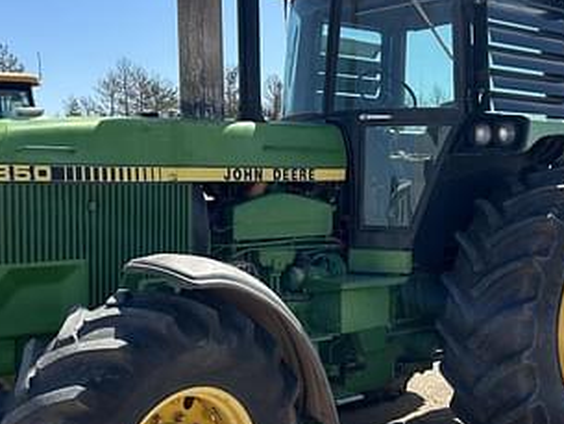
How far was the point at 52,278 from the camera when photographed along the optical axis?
3527 mm

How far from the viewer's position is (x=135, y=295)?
10.0ft

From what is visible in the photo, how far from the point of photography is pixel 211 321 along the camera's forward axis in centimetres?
298

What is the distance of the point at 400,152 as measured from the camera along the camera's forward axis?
4538 millimetres

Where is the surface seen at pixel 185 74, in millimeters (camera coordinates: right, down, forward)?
(-501, -710, 4662)

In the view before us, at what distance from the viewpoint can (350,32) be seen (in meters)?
4.65

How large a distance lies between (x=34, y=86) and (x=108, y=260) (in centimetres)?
790

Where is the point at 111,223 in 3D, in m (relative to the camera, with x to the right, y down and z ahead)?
(-0.71, 0.05, 3.68)

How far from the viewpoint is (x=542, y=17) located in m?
5.14

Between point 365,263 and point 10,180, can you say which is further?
point 365,263

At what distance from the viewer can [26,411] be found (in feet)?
8.46

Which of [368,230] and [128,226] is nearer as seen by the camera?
[128,226]

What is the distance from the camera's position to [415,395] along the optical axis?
6005 millimetres

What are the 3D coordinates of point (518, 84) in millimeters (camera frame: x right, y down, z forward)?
(1256, -677, 4864)

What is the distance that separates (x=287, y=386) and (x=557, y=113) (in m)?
2.74

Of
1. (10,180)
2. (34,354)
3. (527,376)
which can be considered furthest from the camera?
(527,376)

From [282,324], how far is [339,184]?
149cm

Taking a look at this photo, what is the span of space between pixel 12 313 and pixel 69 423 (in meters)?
0.94

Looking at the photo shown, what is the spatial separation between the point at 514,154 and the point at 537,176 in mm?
239

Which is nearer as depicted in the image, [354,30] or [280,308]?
[280,308]

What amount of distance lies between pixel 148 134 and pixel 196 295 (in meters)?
0.90

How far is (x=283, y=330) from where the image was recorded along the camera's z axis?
3264 millimetres

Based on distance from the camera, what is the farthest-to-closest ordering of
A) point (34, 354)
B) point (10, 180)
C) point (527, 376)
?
point (527, 376)
point (10, 180)
point (34, 354)
